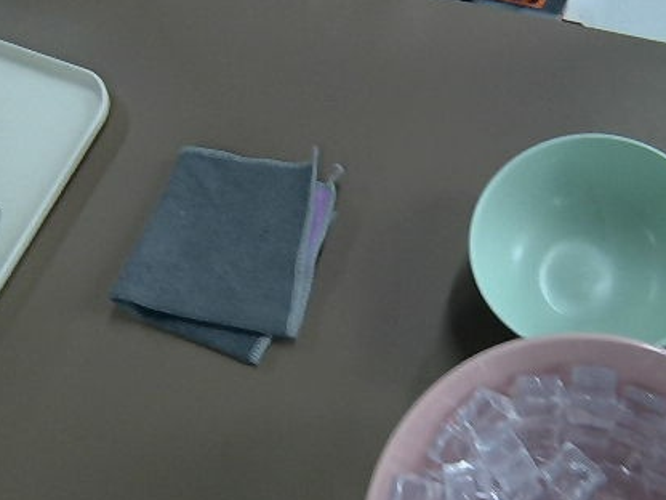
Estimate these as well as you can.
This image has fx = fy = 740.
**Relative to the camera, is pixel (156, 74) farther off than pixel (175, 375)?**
yes

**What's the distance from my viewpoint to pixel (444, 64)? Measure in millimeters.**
Maybe 539 mm.

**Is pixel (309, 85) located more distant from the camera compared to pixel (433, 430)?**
yes

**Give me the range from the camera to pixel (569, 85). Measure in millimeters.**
It's 511 mm away.

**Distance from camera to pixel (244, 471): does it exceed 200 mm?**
yes

